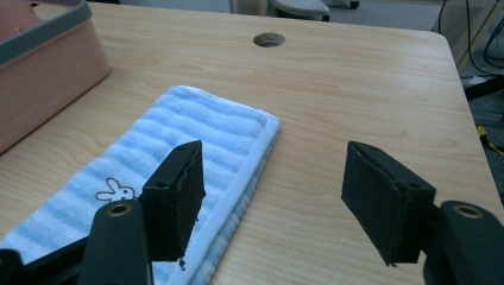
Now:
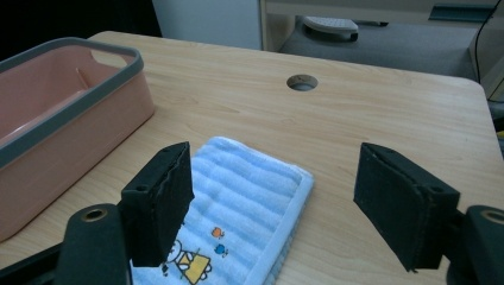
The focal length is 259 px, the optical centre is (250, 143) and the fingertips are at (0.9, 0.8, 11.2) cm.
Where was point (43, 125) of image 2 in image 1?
out of view
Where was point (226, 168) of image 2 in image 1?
[186, 115]
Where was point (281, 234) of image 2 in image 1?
[244, 173]
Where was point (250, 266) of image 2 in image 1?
[211, 207]
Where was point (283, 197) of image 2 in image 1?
[247, 138]
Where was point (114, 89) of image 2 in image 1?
[55, 37]
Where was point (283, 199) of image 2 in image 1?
[246, 140]
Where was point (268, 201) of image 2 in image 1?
[231, 144]
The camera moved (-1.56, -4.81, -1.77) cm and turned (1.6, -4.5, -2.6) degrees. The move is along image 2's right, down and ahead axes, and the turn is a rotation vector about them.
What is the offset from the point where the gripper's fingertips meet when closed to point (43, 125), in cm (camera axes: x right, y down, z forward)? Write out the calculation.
Same point in image 1: out of view, so can't triangulate
Estimated depth ≈ 24.3 cm
Right of the camera ≈ -19.7 cm
Down from the camera ≈ -1.7 cm
Offset = (right, down, depth) - fingertips = (-19.7, -1.7, 24.3) - (0.9, 0.8, 11.2) = (-20.6, -2.5, 13.1) cm
Between the fingers? no
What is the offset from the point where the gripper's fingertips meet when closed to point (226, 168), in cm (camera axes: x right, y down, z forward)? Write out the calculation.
Same point in image 1: (186, 115)
Lens distortion: small
With the camera's turn undone = (186, 115) rotated by (-1.6, 4.5, 2.6) degrees = (208, 120)
Parallax in y = 120 - 168 = -48 px
Pixels from centre = 120 - 143 = -23 px
Depth = (focal length · move down - pixels from centre · move ahead) / parallax = (259 · (-4.81) - (-23) · (-1.77)) / (-48) = (-1245.79 - 40.71) / (-48) = -1286.5 / (-48) = 26.8 cm
Right of the camera = (x - centre x) · depth / focal length = (226 - 250) · 26.8 / 259 = -2.5 cm
Down from the camera = (y - centre y) · depth / focal length = (168 - 143) · 26.8 / 259 = 2.6 cm
Offset = (right, down, depth) - fingertips = (-2.5, 2.6, 26.8) - (0.9, 0.8, 11.2) = (-3.4, 1.8, 15.6) cm
Between the fingers? no
